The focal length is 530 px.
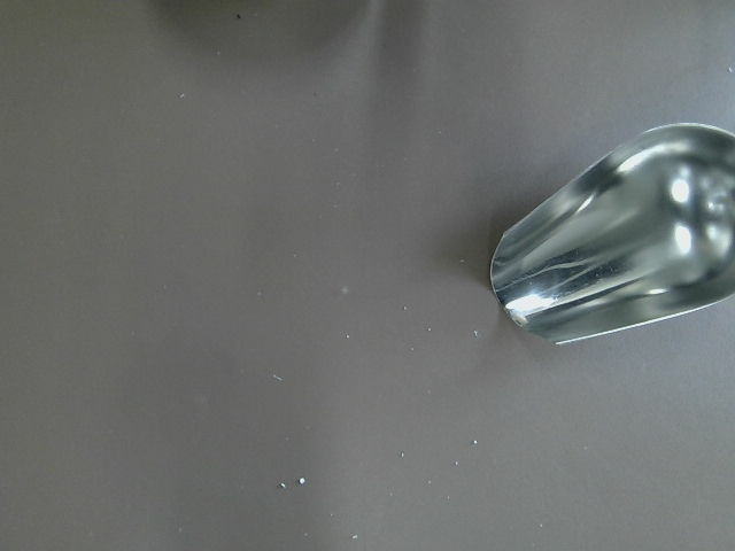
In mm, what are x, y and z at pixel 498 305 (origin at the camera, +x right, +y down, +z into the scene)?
(77, 19, 313)

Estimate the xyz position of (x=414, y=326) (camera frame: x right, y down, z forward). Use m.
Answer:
(0.026, 0.031, 0.311)

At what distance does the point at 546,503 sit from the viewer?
30.9cm

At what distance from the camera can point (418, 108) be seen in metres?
0.317

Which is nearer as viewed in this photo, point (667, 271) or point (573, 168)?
point (667, 271)

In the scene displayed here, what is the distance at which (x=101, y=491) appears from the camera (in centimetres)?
30.3

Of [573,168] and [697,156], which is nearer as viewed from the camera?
[697,156]

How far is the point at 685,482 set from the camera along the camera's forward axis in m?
0.311

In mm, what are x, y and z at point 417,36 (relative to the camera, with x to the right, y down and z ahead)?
(29, -143, 318)

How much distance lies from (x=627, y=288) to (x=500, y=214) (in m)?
0.082

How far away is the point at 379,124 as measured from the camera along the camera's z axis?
0.316m

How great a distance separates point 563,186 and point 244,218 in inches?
7.51

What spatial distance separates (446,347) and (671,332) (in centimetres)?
13.4

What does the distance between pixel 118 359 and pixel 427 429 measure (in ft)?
0.601

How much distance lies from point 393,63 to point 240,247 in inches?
5.60

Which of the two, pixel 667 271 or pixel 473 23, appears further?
pixel 473 23

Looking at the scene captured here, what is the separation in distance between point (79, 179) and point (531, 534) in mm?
334

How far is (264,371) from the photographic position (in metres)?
0.308

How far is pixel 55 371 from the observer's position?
1.000ft

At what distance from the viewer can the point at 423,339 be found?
311mm

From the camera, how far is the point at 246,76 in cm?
31.5
